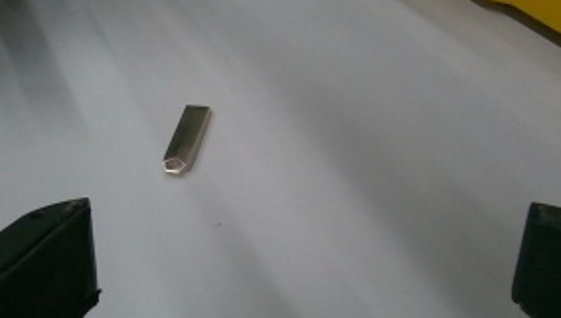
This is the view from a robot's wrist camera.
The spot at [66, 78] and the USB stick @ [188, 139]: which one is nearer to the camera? The USB stick @ [188, 139] is closer to the camera.
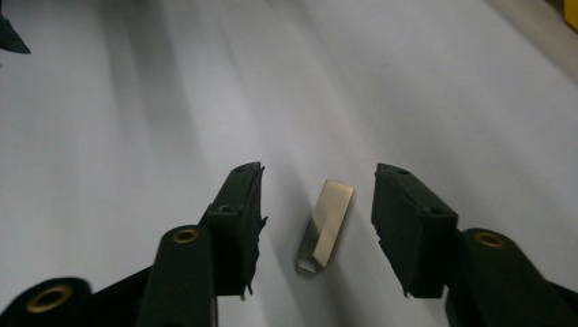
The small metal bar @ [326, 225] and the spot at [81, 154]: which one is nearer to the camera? The small metal bar @ [326, 225] is closer to the camera.
